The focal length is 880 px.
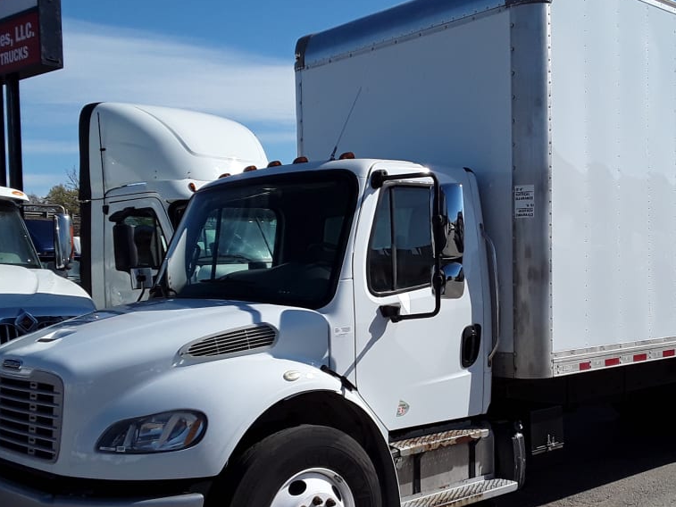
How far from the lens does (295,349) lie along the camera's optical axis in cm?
456

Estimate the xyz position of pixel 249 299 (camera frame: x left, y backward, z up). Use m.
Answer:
(0.49, -4.97, -0.26)

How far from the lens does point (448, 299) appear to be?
518 centimetres

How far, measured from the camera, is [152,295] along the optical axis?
5.64 metres

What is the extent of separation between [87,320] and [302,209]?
4.43ft

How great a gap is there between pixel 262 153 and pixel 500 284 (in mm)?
6728

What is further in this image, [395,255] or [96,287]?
[96,287]

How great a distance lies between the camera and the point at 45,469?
419cm

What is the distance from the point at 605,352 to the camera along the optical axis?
5764 millimetres

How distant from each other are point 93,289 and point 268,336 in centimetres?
693

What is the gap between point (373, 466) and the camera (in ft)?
15.5

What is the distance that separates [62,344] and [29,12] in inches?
604

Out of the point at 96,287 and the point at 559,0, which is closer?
the point at 559,0

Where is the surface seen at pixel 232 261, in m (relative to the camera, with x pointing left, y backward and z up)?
(0.62, -5.28, -0.05)

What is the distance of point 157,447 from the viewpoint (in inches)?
158

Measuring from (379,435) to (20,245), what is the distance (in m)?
4.69

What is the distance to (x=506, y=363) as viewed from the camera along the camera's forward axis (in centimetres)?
551

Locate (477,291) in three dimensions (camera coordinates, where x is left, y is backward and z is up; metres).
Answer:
(-0.87, -5.39, -0.24)

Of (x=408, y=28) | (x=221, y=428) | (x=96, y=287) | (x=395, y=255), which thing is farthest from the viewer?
(x=96, y=287)

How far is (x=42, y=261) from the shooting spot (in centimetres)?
863

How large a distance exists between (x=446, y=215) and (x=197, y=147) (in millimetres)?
6258

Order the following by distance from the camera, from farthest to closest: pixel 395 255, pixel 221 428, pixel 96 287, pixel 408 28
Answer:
1. pixel 96 287
2. pixel 408 28
3. pixel 395 255
4. pixel 221 428

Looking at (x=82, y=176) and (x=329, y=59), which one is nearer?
(x=329, y=59)
